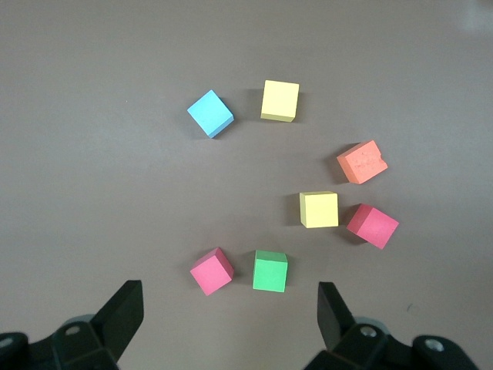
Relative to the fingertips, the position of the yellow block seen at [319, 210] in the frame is higher.
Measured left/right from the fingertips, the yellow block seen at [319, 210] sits 14.2cm right.
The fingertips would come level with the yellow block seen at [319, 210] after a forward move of 39.8cm.
